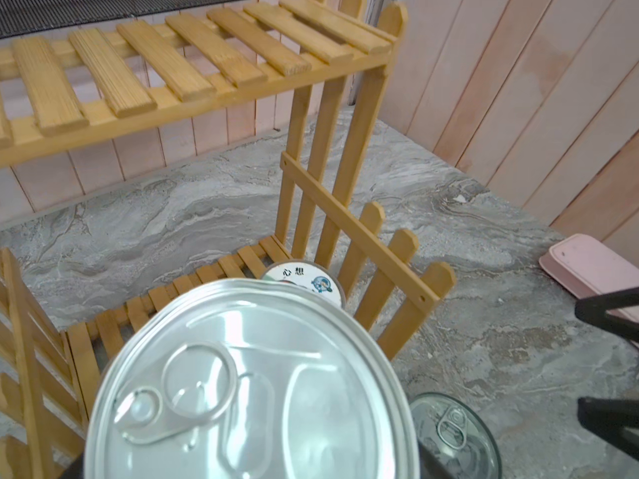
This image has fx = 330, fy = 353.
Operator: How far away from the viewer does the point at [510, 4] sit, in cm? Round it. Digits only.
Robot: 60
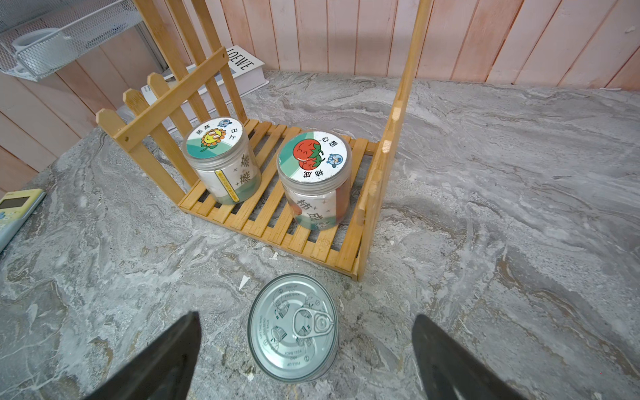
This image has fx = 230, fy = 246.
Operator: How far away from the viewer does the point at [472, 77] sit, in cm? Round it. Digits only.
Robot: 49
